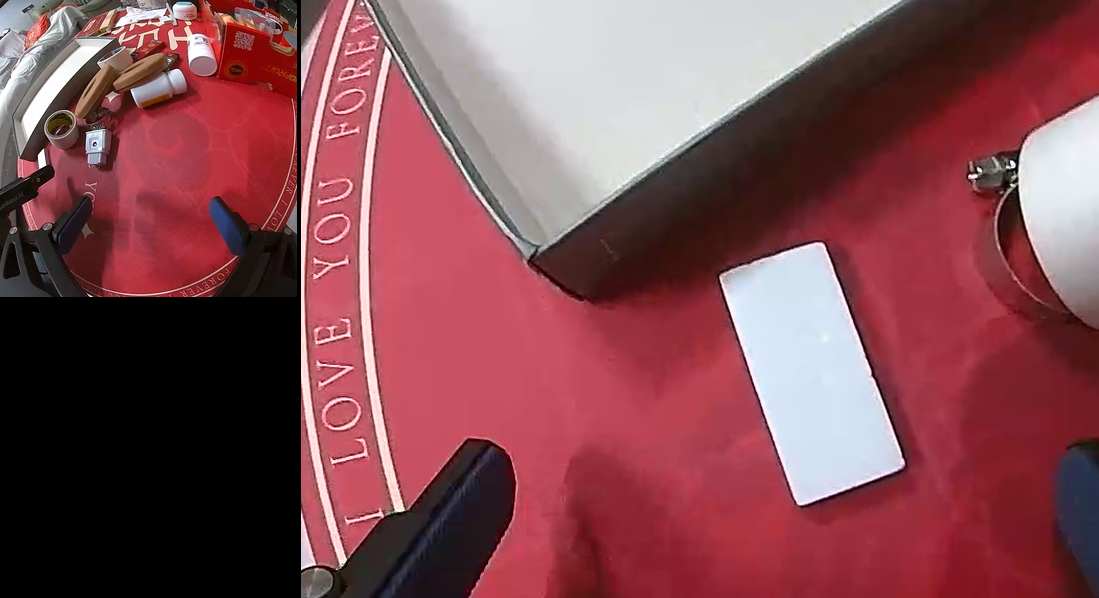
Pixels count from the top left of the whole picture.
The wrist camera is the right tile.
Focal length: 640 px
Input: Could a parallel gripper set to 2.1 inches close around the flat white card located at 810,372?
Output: Yes.
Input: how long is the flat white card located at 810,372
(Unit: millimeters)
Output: 50 millimeters.
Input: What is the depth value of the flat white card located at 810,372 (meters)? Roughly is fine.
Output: 0.13 meters.
